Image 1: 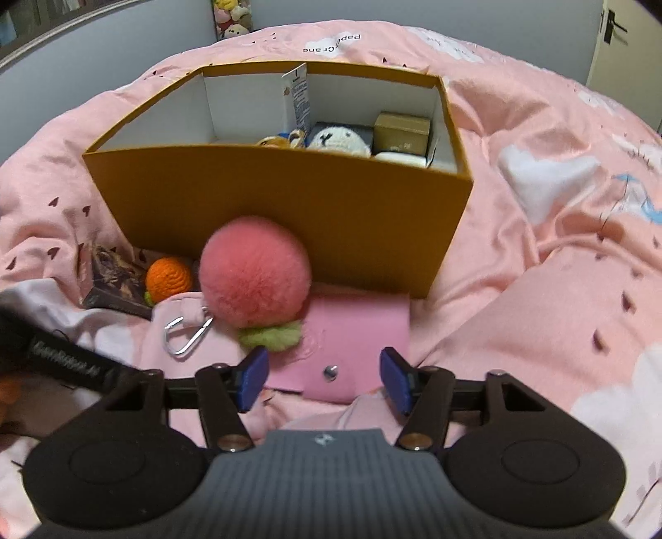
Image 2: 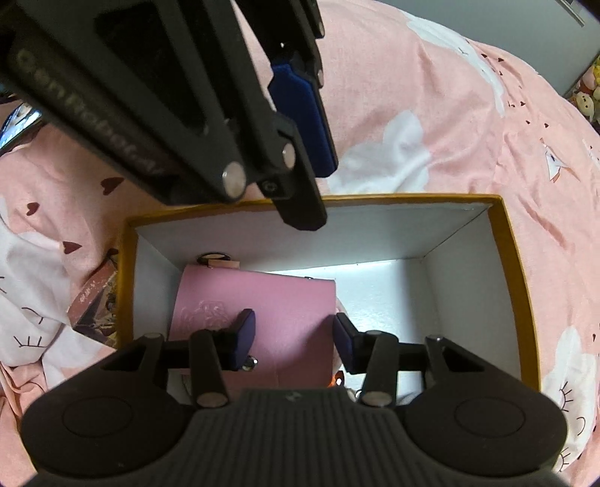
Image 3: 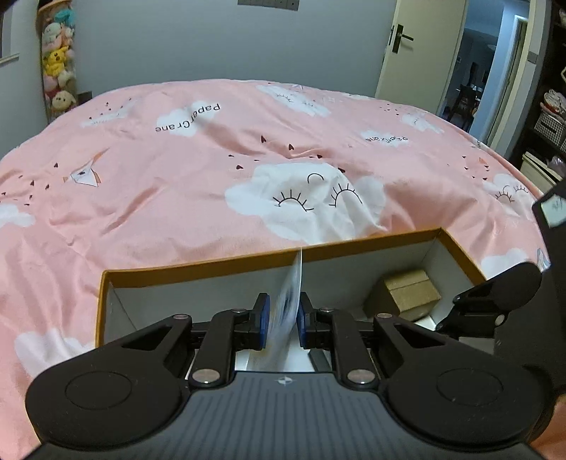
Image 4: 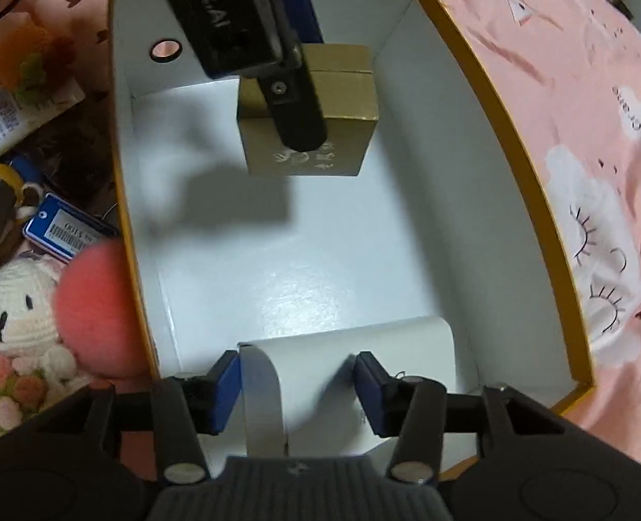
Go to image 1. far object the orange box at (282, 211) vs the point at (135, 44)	The point at (135, 44)
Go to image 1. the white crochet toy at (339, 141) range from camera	25.2 cm
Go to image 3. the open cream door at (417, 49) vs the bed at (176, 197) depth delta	124.0 cm
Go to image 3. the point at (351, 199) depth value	37.3 cm
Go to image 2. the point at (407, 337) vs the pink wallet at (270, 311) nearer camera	The pink wallet at (270, 311)
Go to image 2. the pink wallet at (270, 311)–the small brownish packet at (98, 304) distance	12.3 cm
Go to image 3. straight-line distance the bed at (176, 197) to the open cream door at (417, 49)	232.0 cm
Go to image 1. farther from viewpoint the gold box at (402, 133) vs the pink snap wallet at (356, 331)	The gold box
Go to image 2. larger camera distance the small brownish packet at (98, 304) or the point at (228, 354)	The small brownish packet at (98, 304)
